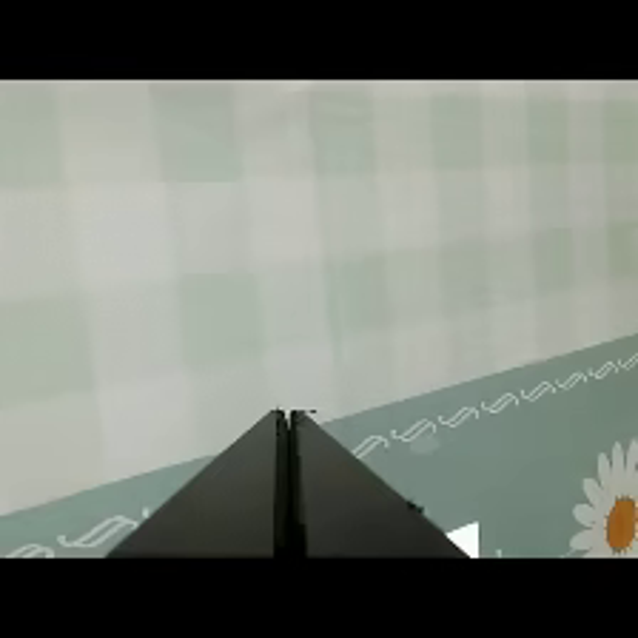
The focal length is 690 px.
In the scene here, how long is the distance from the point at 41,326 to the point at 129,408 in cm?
4.9

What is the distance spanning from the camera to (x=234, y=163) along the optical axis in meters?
0.30

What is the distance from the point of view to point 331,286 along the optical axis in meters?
0.34

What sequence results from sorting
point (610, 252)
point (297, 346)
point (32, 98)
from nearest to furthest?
point (32, 98) < point (297, 346) < point (610, 252)

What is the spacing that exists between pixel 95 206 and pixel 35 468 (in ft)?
0.34

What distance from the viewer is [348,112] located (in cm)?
33.8

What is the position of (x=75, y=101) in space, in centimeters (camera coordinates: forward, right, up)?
(26.5, -8.6, 8.9)

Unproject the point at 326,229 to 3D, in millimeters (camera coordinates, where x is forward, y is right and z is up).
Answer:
(334, 14, 49)

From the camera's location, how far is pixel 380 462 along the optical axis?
0.36 metres

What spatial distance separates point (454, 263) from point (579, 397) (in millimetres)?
147

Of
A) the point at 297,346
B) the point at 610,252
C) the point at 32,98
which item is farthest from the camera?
the point at 610,252

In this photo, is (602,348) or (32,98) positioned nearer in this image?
(32,98)

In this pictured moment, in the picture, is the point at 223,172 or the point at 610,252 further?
the point at 610,252

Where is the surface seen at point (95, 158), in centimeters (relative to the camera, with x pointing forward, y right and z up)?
(27.1, -8.0, 6.8)

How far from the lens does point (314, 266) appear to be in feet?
1.09

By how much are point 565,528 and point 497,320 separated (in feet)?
0.51

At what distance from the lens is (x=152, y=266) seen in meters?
0.29

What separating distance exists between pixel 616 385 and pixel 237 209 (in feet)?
1.03

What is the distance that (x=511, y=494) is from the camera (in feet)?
1.38

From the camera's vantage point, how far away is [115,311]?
0.28 meters

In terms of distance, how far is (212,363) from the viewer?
30.3 centimetres

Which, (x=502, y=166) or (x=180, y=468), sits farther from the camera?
(x=502, y=166)

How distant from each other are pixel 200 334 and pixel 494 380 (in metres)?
0.19
